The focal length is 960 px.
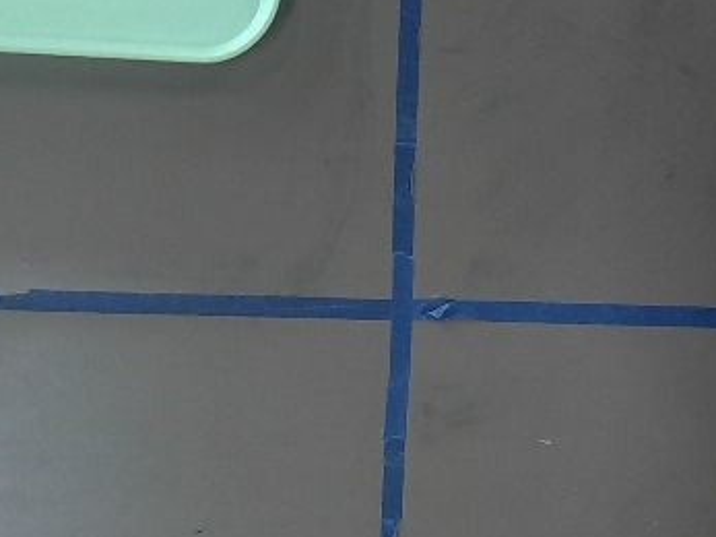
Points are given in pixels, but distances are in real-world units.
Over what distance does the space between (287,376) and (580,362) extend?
0.139 metres

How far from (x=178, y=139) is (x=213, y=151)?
0.017m

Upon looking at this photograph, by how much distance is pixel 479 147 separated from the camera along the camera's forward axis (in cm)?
45.1

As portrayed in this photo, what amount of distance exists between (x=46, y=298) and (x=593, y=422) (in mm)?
264

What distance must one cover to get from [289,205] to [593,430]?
18.0cm

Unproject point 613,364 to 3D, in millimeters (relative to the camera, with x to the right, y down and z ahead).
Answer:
(121, 46, 459)

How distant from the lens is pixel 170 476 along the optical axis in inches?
17.45

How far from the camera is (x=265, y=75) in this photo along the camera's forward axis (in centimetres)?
44.2

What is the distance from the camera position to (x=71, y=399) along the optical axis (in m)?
0.438

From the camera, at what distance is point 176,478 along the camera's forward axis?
0.444m

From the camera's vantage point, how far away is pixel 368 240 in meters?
0.448

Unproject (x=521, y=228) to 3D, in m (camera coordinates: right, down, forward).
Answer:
(0.076, -0.018, 0.453)

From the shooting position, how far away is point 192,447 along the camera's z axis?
444mm

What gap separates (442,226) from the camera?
450 millimetres

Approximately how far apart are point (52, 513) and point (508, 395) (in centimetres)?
22.3

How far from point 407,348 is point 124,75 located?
0.587 ft

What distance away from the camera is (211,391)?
444 mm

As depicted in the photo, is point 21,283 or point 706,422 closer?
point 21,283

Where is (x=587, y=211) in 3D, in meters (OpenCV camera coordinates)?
(0.106, -0.026, 0.456)
